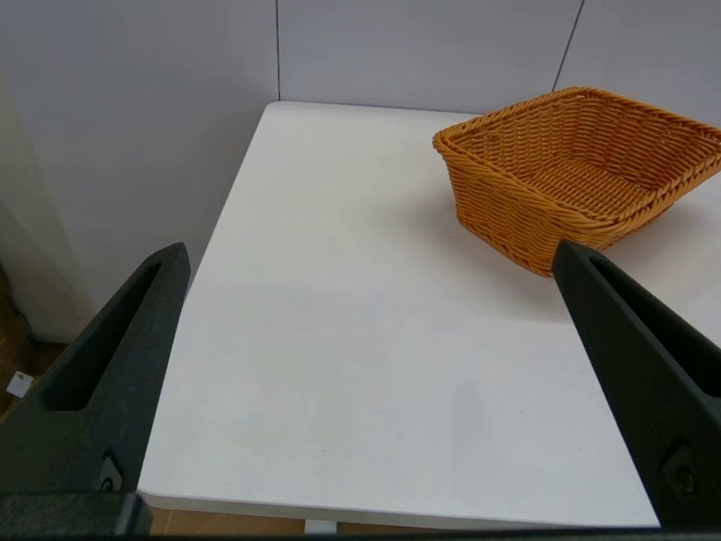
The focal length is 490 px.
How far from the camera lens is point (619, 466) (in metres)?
0.313

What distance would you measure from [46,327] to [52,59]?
64.6cm

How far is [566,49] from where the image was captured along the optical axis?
0.661m

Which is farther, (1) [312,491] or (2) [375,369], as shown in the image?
(2) [375,369]

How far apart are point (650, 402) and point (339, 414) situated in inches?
10.07

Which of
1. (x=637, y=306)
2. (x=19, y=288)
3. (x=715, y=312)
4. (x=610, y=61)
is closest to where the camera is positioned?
(x=637, y=306)

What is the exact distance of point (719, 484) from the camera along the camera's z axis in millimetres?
71

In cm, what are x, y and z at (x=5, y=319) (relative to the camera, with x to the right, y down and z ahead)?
(-74.8, 10.4, 98.3)

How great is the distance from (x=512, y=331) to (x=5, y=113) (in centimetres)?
80.6

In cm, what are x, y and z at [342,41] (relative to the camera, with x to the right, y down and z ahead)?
(-2.4, -30.5, 64.8)

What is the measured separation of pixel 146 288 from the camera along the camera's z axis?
9.9 cm

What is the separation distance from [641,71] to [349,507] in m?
0.698

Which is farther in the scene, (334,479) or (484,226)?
(484,226)

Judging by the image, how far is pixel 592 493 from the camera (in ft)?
0.979

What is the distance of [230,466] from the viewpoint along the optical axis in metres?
0.289

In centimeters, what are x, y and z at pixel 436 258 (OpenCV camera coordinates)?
(7.1, -1.1, 46.0)

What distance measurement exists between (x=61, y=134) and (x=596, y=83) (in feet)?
2.627

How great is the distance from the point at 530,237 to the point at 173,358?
309 mm

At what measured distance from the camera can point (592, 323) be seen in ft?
0.355

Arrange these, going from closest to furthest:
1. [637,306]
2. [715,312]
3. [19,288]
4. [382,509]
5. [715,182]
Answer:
1. [637,306]
2. [382,509]
3. [715,312]
4. [715,182]
5. [19,288]

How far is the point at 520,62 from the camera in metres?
0.670

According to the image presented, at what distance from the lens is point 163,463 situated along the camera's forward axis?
0.935 ft
